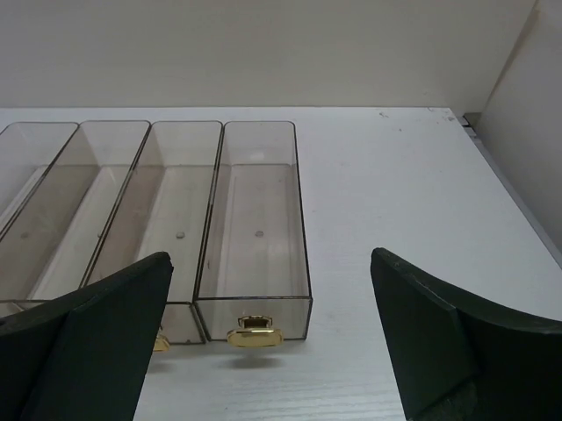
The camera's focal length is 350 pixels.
Q: In this wrist-cam shot, is the gold handle near (x=252, y=333) on the left or the right side of the fingers?
A: Left.
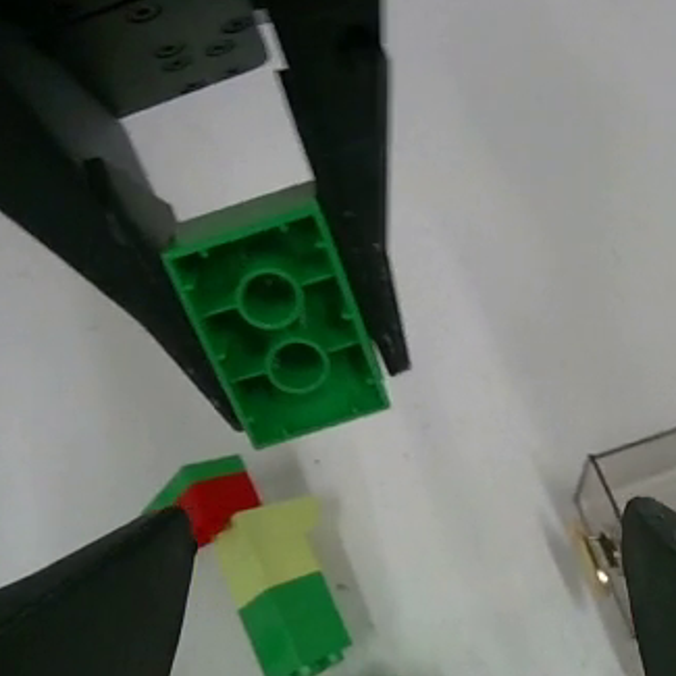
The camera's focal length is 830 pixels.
Q: In this wrist-cam shot, is the held brick near (x=275, y=319) on the left or the right side of the fingers?
A: Left.
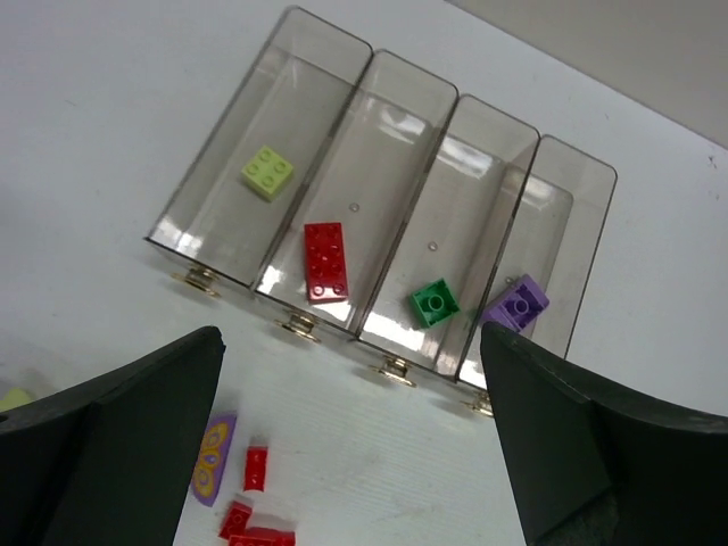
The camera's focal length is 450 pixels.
Q: In this wrist-cam shot, is the red brick near (x=327, y=259) on the left or the right side of the fingers?
A: Left.
